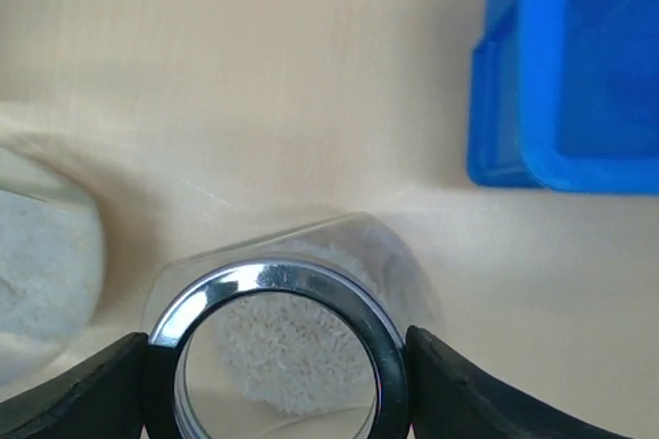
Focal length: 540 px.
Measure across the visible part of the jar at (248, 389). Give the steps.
Real size: about 6.6 cm
Edges: (146, 416), (402, 349)
Apparent size = sqrt((402 - 146)^2 + (416 - 349)^2) = 265 px
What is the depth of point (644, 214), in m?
0.227
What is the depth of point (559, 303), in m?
0.233
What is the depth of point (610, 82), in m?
0.220
